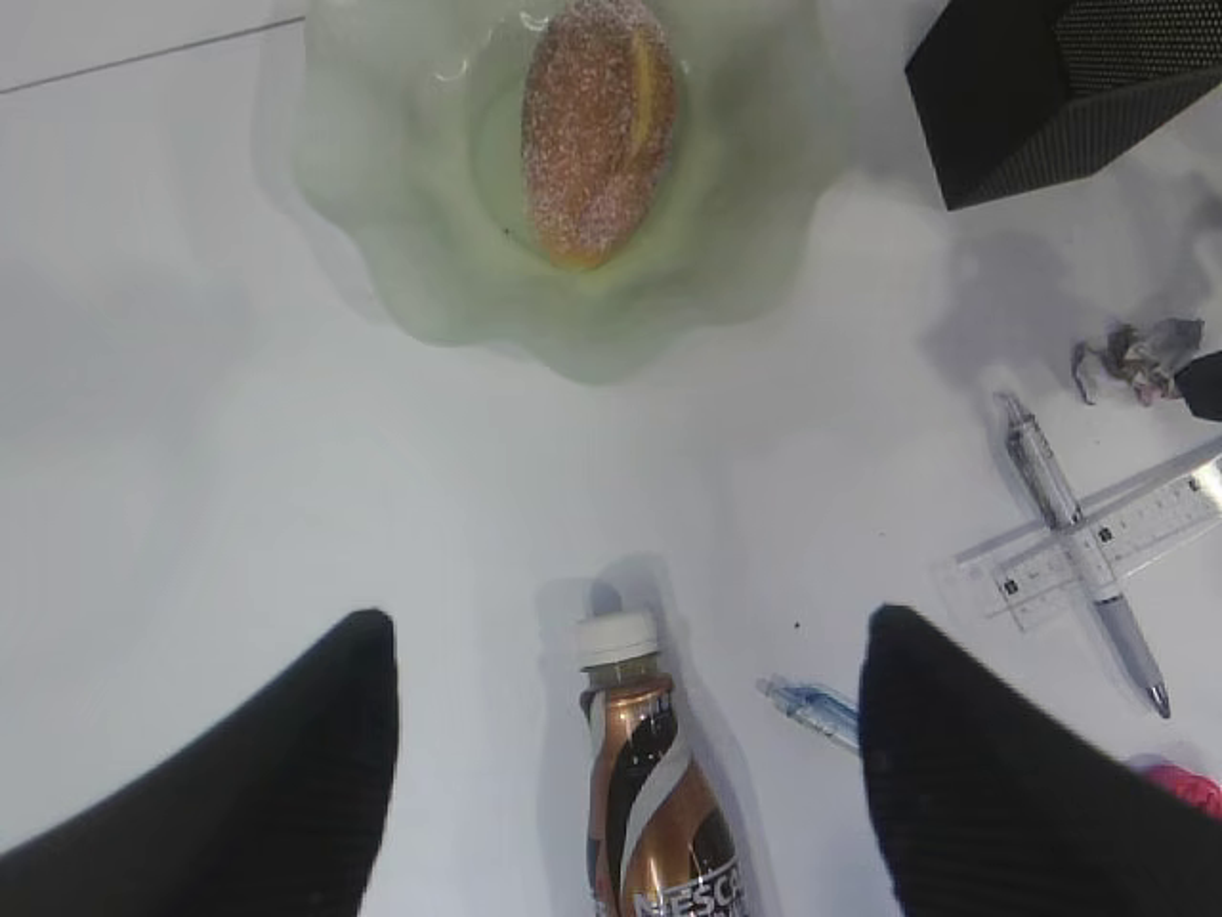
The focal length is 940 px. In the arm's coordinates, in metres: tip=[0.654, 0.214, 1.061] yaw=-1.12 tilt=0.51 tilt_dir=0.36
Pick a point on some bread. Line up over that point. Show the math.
Bread: at (600, 104)
Spot straight below the gripper: (587, 590)
Error right in the picture ≈ 0.002 m
Error up in the picture ≈ 0.186 m
Picture right, in the arm's axes = (cos(yaw), sin(yaw)) = (cos(-1.12), sin(-1.12)) = (0.436, -0.900)
Picture up, in the arm's axes = (-sin(yaw), cos(yaw)) = (0.900, 0.436)
Move = error right * picture right + error up * picture up = 0.002 * (0.436, -0.900) + 0.186 * (0.900, 0.436) = (0.168, 0.079) m
Goal = tip + move = (0.654, 0.214) + (0.168, 0.079) = (0.822, 0.293) m
Length of the move = sqrt(0.168^2 + 0.079^2) = 0.186 m
Lined up to begin with (within 0.02 m)? 0.186 >= 0.02, so no
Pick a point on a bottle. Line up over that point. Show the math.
Bottle: at (659, 854)
Spot straight below the gripper: (587, 590)
Error right in the picture ≈ 0.026 m
Error up in the picture ≈ -0.090 m
Picture right, in the arm's axes = (cos(yaw), sin(yaw)) = (cos(-1.12), sin(-1.12)) = (0.436, -0.900)
Picture up, in the arm's axes = (-sin(yaw), cos(yaw)) = (0.900, 0.436)
Move = error right * picture right + error up * picture up = 0.026 * (0.436, -0.900) + (-0.090) * (0.900, 0.436) = (-0.070, -0.063) m
Goal = tip + move = (0.654, 0.214) + (-0.070, -0.063) = (0.584, 0.151) m
Length of the move = sqrt((-0.070)^2 + (-0.063)^2) = 0.094 m
Lined up to begin with (within 0.02 m)? 0.094 >= 0.02, so no
